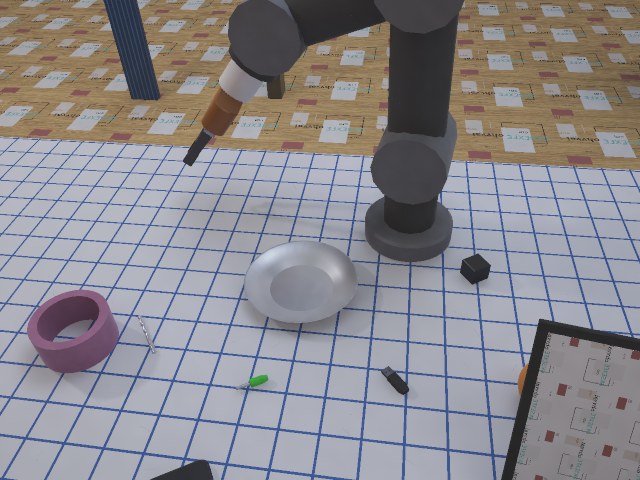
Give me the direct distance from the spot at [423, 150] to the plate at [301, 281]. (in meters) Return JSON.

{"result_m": 0.254}

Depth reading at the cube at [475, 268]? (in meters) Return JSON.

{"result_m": 0.769}

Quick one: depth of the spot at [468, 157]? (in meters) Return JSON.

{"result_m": 2.098}

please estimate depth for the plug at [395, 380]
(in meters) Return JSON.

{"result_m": 0.660}

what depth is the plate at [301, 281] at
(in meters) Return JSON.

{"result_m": 0.795}

